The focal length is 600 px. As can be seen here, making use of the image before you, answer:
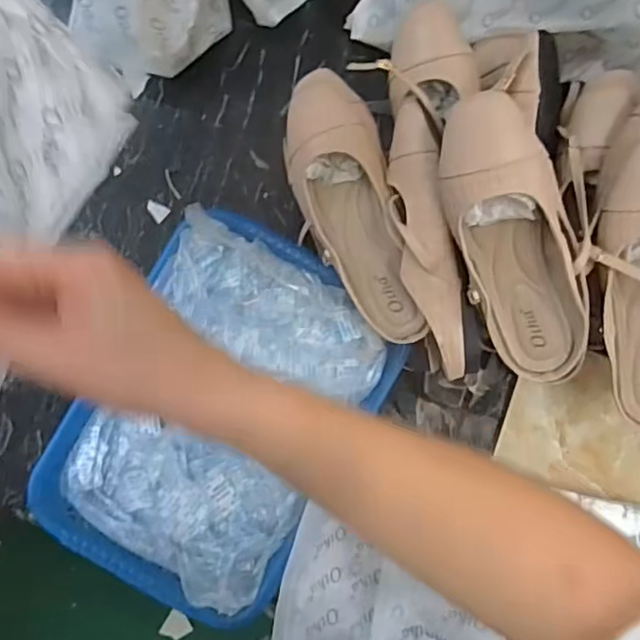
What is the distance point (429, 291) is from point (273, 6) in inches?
14.08

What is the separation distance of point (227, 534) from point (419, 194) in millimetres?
341

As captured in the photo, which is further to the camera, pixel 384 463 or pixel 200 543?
pixel 200 543

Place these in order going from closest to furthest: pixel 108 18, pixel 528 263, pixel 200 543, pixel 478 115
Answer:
pixel 478 115 → pixel 528 263 → pixel 200 543 → pixel 108 18

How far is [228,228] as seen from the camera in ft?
1.79

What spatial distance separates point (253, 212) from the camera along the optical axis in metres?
0.64

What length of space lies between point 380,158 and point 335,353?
0.18m

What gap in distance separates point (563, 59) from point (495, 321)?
289mm

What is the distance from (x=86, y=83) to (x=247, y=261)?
0.660 ft

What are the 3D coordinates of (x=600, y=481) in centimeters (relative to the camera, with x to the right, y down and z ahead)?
(27.9, 16.1, 60.0)

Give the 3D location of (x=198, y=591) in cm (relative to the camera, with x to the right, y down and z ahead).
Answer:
(-10.4, 23.3, 51.6)

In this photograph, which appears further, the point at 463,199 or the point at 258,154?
the point at 258,154

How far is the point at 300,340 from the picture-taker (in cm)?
57.0

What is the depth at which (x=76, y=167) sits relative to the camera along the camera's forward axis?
409 mm

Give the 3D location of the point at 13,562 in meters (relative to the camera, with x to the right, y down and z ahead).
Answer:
(-0.683, 0.541, 1.344)

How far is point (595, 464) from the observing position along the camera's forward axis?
601 millimetres

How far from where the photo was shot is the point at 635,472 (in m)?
0.60

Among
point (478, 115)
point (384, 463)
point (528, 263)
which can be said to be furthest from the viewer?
point (528, 263)

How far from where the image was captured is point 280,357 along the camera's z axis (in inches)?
22.89

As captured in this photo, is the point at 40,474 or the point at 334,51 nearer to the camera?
the point at 40,474

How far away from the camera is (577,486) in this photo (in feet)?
1.93

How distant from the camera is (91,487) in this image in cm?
54.2

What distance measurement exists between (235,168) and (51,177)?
0.27 meters
